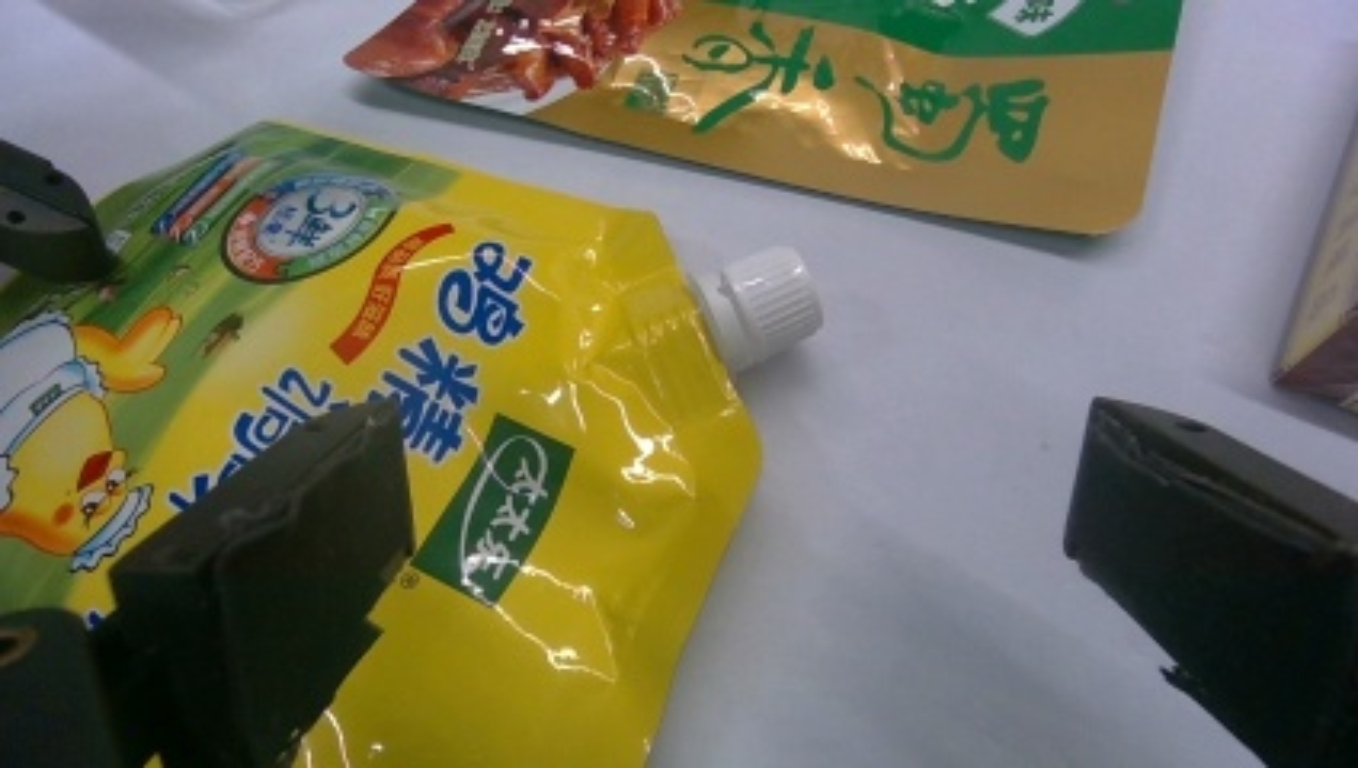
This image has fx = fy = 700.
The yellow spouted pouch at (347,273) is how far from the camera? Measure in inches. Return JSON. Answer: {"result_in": 5.9}
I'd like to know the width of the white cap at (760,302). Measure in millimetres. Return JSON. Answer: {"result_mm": 20}
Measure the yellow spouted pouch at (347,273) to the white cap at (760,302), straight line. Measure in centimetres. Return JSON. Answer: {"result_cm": 9.0}
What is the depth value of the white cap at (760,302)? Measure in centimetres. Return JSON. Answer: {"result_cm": 13.0}
